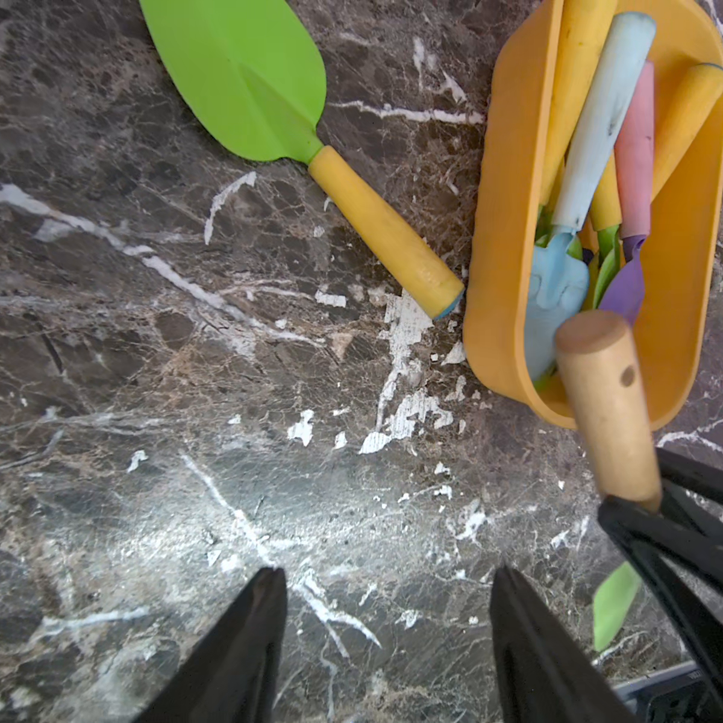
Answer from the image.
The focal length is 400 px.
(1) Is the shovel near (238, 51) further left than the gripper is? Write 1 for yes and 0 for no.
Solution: 1
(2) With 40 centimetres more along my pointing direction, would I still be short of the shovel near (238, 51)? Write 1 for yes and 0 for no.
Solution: 0
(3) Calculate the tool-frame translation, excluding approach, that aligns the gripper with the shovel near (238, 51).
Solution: 7.0 centimetres to the left / 12.4 centimetres up
